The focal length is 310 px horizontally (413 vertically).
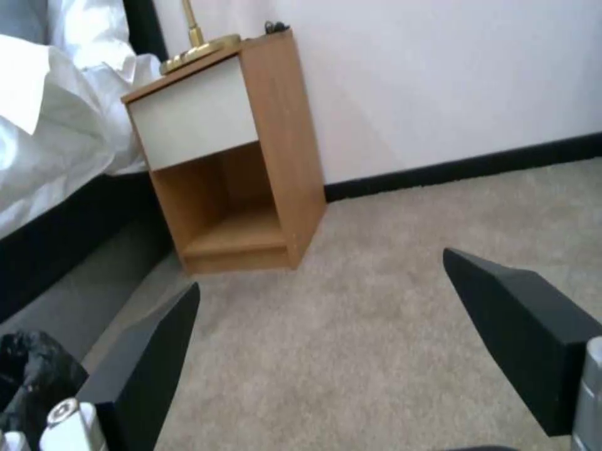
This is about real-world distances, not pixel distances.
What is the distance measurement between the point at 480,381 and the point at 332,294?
1.030ft

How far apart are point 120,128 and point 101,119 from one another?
0.253ft

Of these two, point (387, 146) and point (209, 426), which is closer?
point (209, 426)

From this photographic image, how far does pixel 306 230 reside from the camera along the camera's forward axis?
880mm

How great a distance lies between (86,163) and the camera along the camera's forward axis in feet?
2.38

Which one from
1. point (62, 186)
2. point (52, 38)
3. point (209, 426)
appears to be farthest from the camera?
point (52, 38)

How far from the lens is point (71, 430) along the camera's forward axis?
64 mm

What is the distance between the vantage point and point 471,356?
0.46 meters

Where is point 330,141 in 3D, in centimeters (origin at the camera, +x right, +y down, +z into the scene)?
(9.1, -19.3, 98.3)

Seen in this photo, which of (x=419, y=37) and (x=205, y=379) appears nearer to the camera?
(x=205, y=379)

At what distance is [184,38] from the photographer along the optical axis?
1.04 meters

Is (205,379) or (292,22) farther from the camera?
(292,22)

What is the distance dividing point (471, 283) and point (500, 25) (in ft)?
2.74

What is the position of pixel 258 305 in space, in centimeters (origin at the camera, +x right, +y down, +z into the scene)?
(-10.1, 14.8, 73.3)

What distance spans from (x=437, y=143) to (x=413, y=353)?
53.7 cm

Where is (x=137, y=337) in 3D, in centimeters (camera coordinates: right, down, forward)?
(-4.9, 2.6, 9.2)

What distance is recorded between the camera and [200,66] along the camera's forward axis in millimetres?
684

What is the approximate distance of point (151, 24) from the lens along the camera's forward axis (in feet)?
3.38

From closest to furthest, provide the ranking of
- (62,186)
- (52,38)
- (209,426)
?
(209,426) < (62,186) < (52,38)

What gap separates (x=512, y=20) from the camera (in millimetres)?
721

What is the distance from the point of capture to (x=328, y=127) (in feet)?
3.18

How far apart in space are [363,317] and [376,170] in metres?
0.47

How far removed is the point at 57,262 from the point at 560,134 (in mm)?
1237
